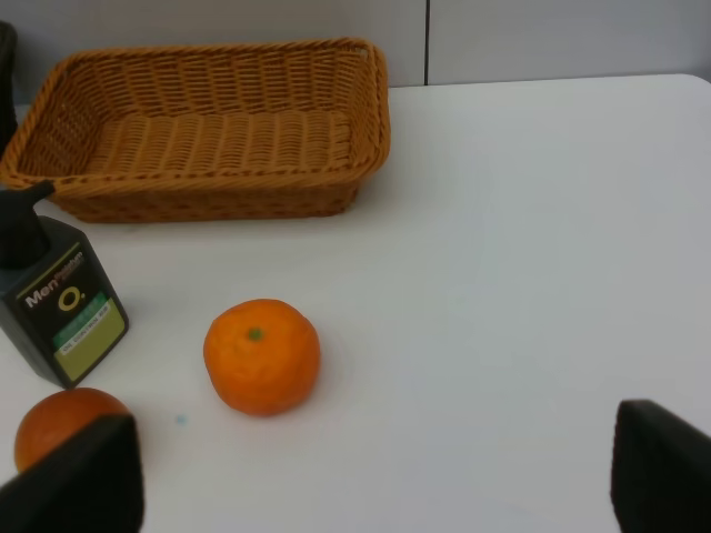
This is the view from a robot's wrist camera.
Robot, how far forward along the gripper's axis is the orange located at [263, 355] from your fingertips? 9.5 in.
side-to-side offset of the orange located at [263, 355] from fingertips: Left: 2.2 in.
